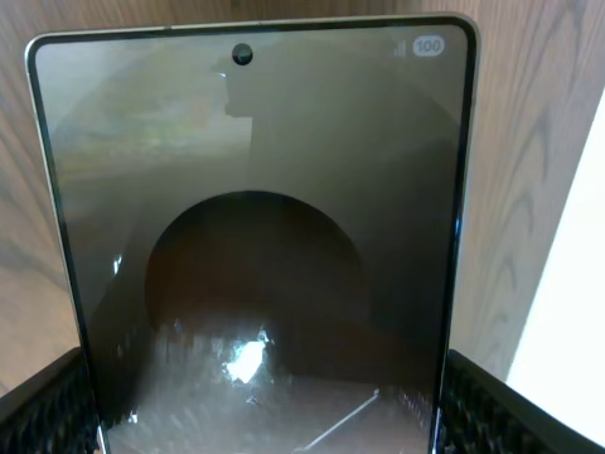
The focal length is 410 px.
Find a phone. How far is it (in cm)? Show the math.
Pixel: (255, 143)
Opposite edges: (62, 241), (459, 233)
Size in the image = sqrt((459 - 62)^2 + (241 - 233)^2) = 397 px
Real size ≈ 7.8 cm
Depth = focal length * real size / size in the image = 410 * 7.8 / 397 = 8.1 cm
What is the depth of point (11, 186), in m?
0.20
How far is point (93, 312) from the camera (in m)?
0.09
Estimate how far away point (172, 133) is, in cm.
7.4
